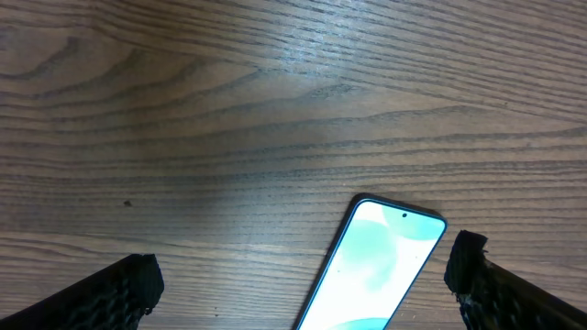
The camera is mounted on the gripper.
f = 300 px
- What distance separates the phone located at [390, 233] from the camera?
Options: 212 millimeters | 364 millimeters
- 212 millimeters
- need to line the fingers up with the phone, which way, left or right?
Options: right | left
- right
